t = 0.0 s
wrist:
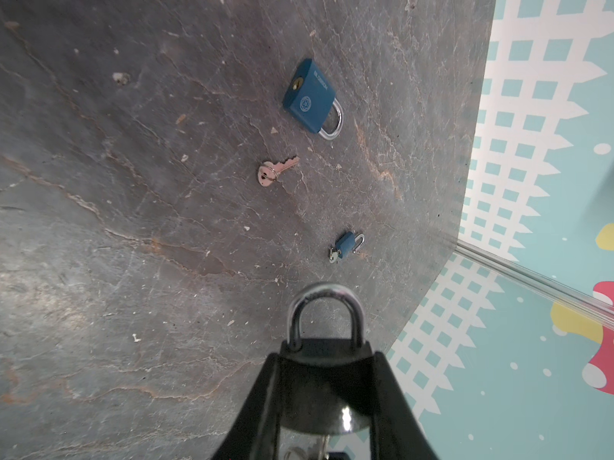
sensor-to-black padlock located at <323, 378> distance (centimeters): 8.7
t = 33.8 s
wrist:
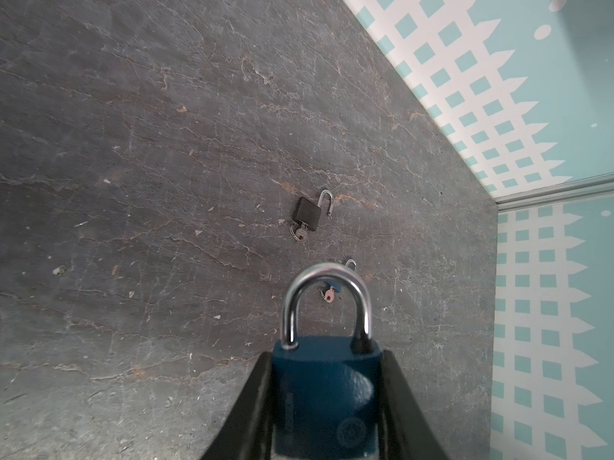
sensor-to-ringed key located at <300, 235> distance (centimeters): 30.5
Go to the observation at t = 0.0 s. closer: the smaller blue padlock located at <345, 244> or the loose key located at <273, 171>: loose key
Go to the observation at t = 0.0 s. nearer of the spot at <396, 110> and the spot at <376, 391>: spot at <376, 391>
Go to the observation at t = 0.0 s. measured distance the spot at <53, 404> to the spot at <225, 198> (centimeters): 15.6
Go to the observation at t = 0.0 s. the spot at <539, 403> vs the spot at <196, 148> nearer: spot at <196, 148>
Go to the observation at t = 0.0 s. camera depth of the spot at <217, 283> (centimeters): 21.8
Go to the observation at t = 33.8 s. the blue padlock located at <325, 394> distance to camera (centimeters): 8.0
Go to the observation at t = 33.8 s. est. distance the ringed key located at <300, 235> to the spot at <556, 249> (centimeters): 66.5
